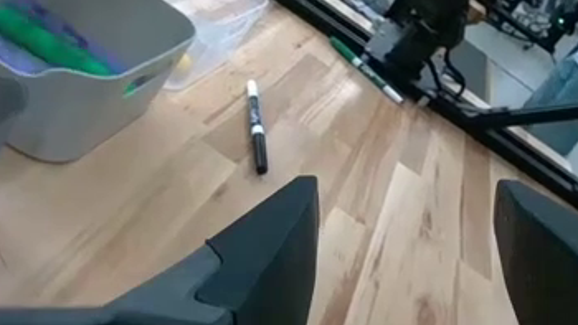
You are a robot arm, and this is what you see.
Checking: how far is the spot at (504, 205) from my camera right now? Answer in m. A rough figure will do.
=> 0.10 m.
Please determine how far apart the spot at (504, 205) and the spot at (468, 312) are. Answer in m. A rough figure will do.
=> 0.42 m.
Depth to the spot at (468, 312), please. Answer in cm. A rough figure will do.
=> 48 cm.
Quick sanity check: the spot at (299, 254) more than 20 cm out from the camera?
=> No.
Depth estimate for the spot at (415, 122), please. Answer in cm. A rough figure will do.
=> 75 cm.
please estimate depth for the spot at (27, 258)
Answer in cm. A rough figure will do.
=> 33 cm.
